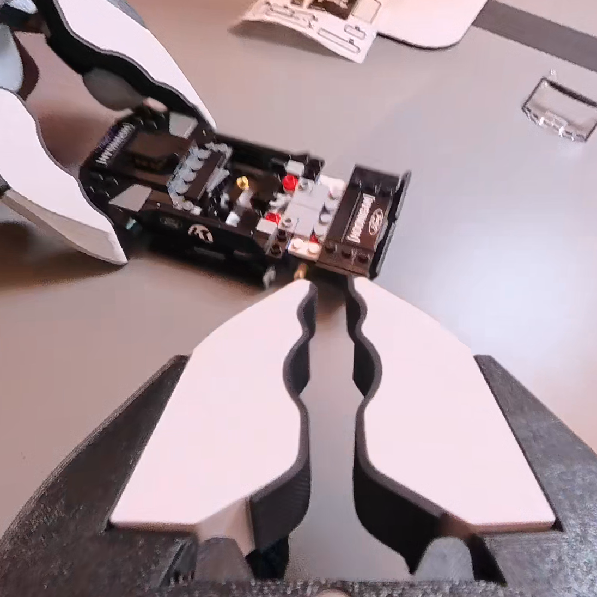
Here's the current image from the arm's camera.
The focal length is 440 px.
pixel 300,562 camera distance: 161 millimeters.
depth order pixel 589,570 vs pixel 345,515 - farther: Pixel 345,515.
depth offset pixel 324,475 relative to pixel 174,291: -46 millimeters.
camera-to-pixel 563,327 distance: 209 millimeters.
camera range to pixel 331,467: 179 millimeters.
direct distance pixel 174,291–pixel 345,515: 131 millimeters.
